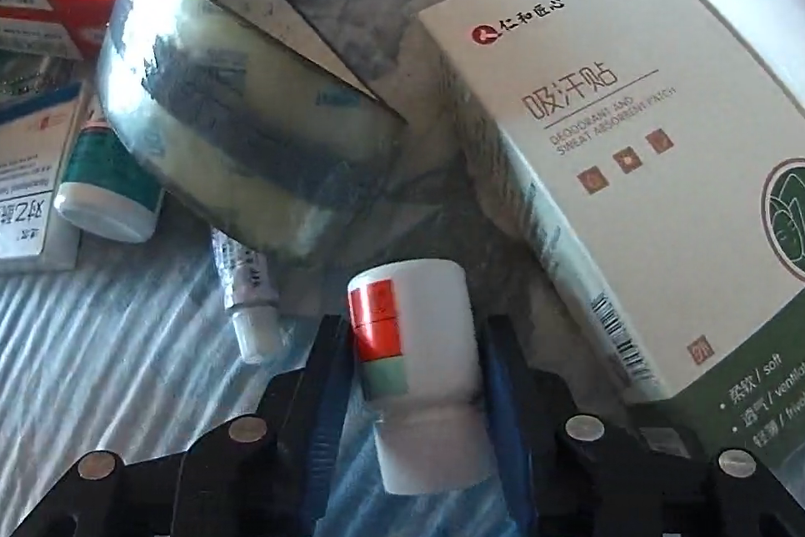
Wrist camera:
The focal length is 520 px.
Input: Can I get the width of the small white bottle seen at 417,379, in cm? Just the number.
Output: 2.5
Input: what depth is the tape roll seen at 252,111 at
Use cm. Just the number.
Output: 10.5
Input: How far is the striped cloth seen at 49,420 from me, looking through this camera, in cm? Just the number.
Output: 12.9
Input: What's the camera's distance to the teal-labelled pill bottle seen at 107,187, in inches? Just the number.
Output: 5.0
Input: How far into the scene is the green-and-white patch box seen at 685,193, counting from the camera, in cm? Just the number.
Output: 10.0
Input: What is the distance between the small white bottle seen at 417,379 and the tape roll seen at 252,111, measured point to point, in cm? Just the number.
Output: 6.6
